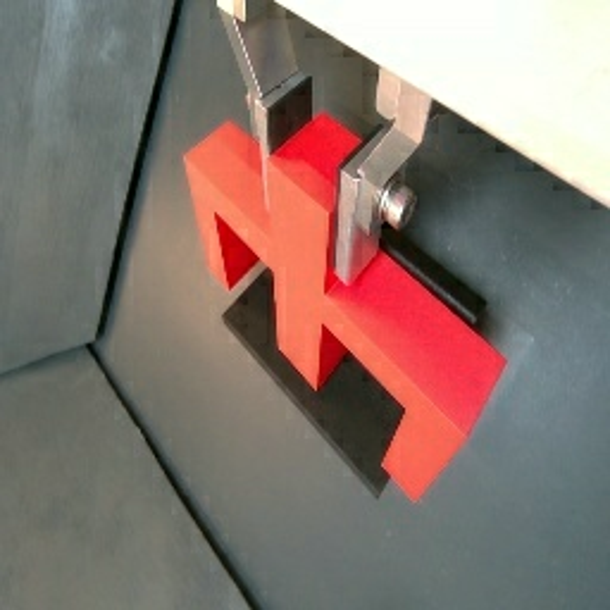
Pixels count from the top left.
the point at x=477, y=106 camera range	0.068 meters
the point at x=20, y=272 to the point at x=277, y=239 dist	0.296 meters
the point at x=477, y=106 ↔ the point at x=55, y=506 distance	0.379 meters
